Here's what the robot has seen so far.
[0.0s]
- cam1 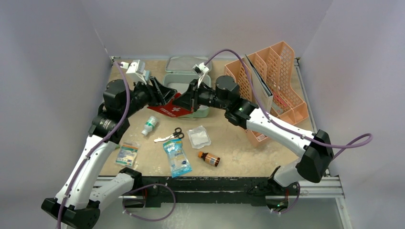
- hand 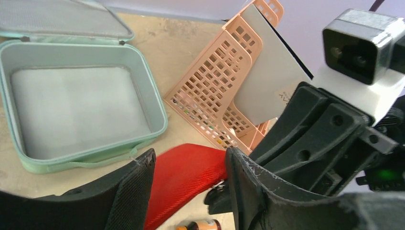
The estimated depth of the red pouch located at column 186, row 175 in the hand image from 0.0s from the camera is 0.152 m.
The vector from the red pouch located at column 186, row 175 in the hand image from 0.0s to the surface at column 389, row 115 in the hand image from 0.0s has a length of 0.186 m.
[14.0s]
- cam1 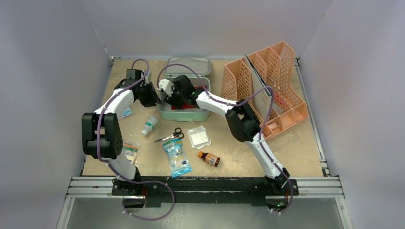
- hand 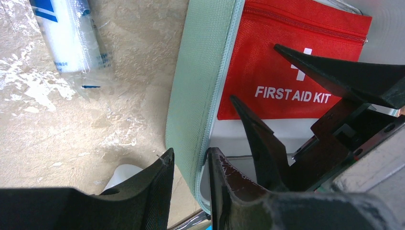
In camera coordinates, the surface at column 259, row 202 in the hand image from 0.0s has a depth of 0.076 m.
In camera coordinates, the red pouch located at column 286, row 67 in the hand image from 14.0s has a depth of 0.223 m.
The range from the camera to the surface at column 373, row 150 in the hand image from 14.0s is 0.110 m.
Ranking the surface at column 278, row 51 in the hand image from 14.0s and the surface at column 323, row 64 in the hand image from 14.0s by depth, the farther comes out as the surface at column 278, row 51 in the hand image from 14.0s.
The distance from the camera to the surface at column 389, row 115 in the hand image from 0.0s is 0.181 m.
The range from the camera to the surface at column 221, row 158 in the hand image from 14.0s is 0.123 m.
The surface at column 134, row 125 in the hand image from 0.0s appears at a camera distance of 0.480 m.
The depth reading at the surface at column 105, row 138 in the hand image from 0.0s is 0.435 m.
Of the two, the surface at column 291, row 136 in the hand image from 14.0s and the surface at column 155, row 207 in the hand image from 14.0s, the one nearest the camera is the surface at column 155, row 207 in the hand image from 14.0s.
